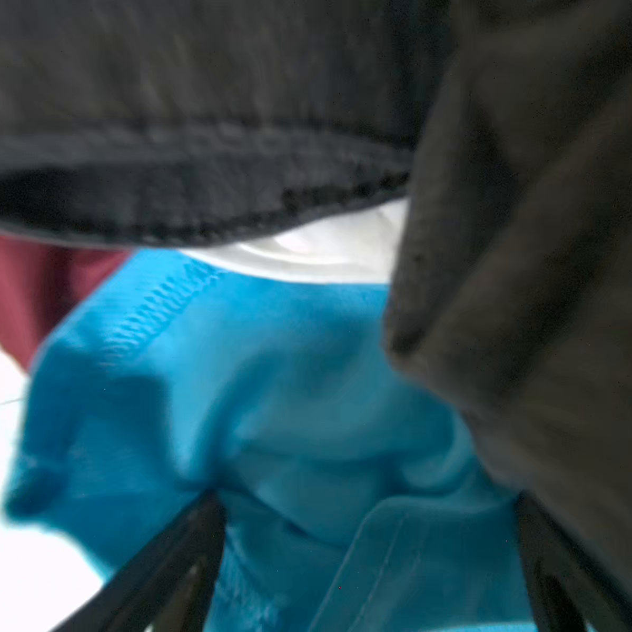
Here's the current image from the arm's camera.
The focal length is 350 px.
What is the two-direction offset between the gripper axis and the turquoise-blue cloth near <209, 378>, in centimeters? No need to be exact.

4 centimeters left and 3 centimeters up.

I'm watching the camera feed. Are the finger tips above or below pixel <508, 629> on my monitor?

Above.

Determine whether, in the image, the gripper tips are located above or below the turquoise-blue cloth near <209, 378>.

Below.

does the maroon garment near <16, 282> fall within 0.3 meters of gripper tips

Yes.

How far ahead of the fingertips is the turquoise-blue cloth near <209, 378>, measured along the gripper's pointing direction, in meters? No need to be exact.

About 0.01 meters.

